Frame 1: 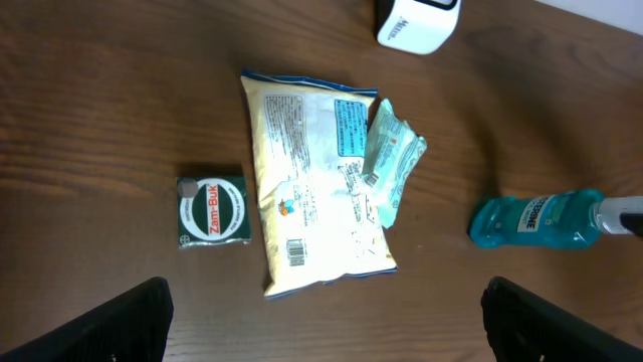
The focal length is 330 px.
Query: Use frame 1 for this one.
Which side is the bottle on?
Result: right
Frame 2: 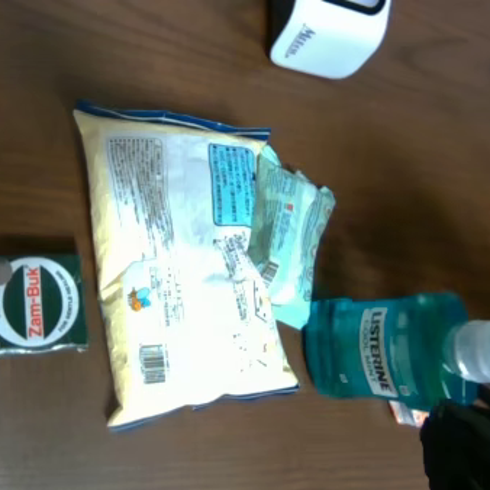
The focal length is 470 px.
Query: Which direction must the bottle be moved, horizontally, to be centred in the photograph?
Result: left
